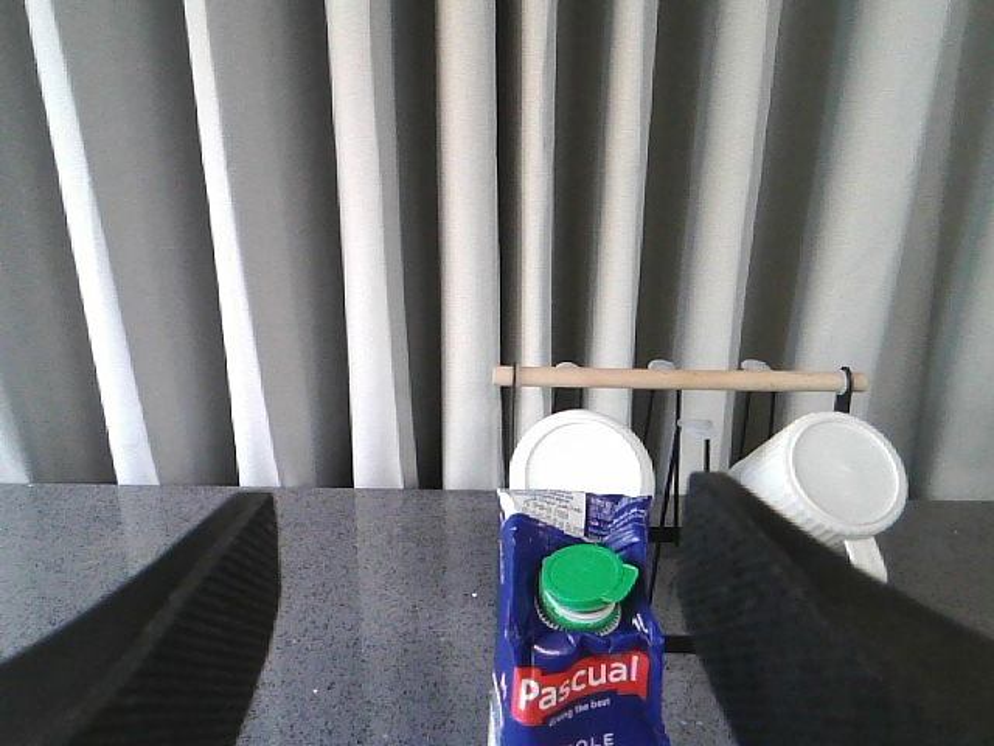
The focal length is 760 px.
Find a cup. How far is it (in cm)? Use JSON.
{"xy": [830, 473], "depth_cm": 44.8}
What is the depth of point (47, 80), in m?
0.585
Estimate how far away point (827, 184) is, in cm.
60.6
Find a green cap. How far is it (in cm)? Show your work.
Pixel: (584, 578)
Edge pixels: (562, 625), (602, 546)
Apparent size = sqrt((602 - 562)^2 + (625 - 546)^2) = 89 px
True size ≈ 3.3 cm
Depth = focal length * true size / apparent size = 760 * 3.3 / 89 = 28.2 cm
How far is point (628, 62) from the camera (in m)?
0.543
